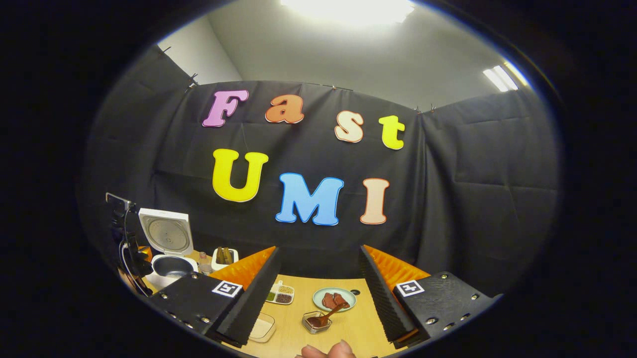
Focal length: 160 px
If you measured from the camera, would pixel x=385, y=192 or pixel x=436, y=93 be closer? Pixel x=385, y=192.
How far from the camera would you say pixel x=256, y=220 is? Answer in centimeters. Approx. 79 centimeters.
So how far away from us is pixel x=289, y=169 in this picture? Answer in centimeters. Approx. 83 centimeters.
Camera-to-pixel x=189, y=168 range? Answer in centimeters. Approx. 71 centimeters.
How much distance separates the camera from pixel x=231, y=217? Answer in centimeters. Approx. 76 centimeters.
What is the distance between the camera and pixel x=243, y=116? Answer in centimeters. Approx. 80 centimeters.
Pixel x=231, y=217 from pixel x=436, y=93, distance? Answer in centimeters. Approx. 278 centimeters.
